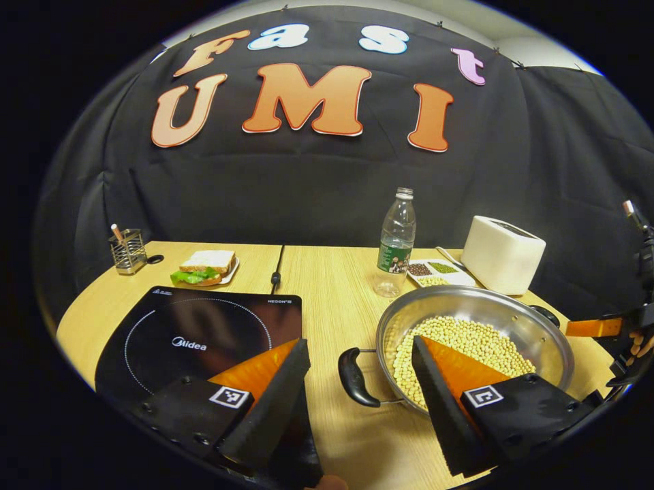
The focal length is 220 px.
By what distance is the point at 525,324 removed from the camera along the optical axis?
0.667ft

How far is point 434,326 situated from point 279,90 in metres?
0.804

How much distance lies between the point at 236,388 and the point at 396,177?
74.6cm

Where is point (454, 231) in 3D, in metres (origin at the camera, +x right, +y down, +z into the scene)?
(0.521, -0.064, 0.783)

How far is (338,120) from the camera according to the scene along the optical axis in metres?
0.579

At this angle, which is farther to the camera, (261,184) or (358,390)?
(261,184)

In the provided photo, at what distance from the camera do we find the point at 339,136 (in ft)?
1.983

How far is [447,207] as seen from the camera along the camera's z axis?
735mm

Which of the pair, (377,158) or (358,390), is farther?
(377,158)

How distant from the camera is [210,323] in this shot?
22.8cm

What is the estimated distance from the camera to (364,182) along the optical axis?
68.0cm

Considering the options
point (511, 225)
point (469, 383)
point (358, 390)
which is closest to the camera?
point (469, 383)

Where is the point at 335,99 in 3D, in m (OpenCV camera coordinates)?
(0.008, -0.523, 0.542)

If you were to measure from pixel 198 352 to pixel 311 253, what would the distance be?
0.439 metres

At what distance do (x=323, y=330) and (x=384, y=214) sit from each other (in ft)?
1.764

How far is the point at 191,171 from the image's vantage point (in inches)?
23.75

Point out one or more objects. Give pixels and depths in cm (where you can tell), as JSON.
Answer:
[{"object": "white toaster", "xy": [501, 252], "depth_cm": 35.5}, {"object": "sandwich plate", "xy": [206, 265], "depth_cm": 39.3}, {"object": "water bottle", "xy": [396, 238]}, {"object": "steel pot", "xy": [477, 299], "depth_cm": 26.9}, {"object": "wire holder", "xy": [126, 251]}, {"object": "black induction cooktop", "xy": [191, 337], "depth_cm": 19.8}]

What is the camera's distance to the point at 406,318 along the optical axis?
0.264 meters
